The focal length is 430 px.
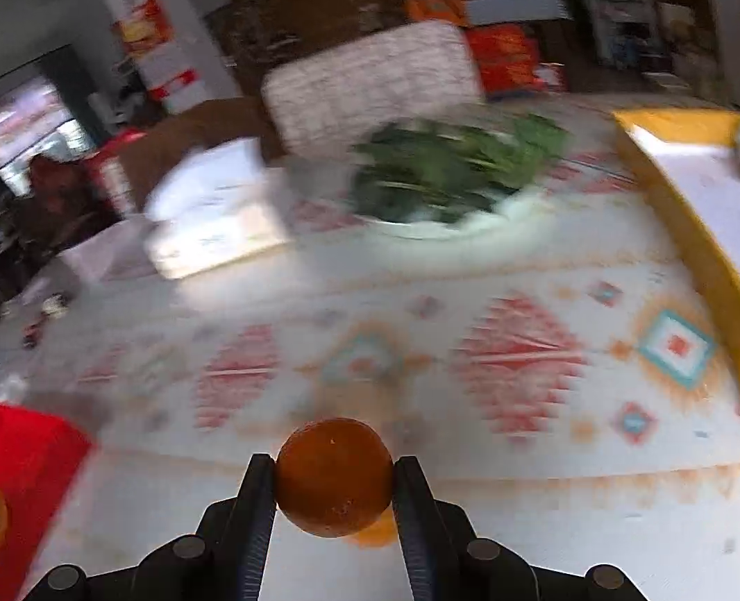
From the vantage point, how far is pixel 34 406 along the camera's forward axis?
0.365 m

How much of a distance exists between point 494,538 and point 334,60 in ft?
2.779

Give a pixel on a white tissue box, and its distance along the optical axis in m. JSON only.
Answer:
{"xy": [219, 218], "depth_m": 0.384}

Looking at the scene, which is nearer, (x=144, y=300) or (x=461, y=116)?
(x=144, y=300)

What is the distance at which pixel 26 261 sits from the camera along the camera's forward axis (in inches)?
113.10

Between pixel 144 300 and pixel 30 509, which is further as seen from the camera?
pixel 144 300

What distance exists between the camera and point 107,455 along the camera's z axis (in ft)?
0.864

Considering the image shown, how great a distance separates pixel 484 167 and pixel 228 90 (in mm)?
2744

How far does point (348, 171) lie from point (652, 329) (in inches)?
15.09

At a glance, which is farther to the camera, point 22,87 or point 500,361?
point 22,87

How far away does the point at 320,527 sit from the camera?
0.104 meters

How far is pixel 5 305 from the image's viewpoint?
2.496ft

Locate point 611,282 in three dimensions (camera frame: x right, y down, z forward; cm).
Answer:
(15.0, -1.5, 23.6)

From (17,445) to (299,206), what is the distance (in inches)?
16.14

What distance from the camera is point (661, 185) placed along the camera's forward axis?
0.787 ft

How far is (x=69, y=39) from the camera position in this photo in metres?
4.480

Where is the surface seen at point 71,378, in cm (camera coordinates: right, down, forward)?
(-32.4, 7.6, 37.5)

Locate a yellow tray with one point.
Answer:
(712, 266)

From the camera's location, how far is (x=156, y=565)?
6.2cm

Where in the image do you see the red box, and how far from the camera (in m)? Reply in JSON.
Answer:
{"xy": [18, 468], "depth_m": 0.285}
